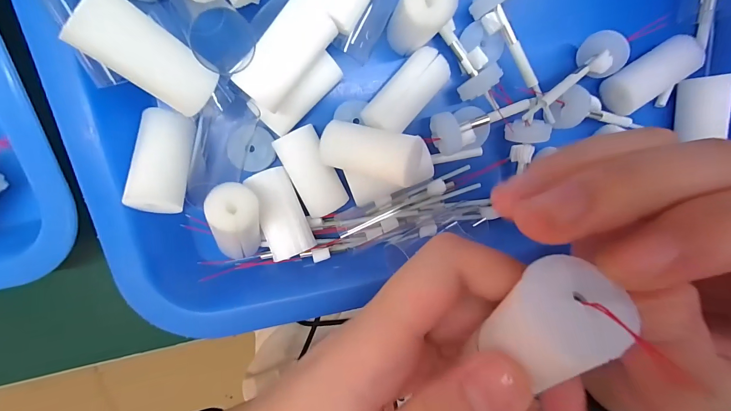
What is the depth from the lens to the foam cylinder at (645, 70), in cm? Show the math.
Edges: (604, 105), (699, 44)
Actual span parallel to the image plane: about 5.7 cm
Apparent span = sqrt((699 - 604)^2 + (105 - 44)^2) = 113 px
Focal length: about 330 px
Distance from the camera = focal length * actual span / apparent span = 330 * 5.7 / 113 = 16.6 cm
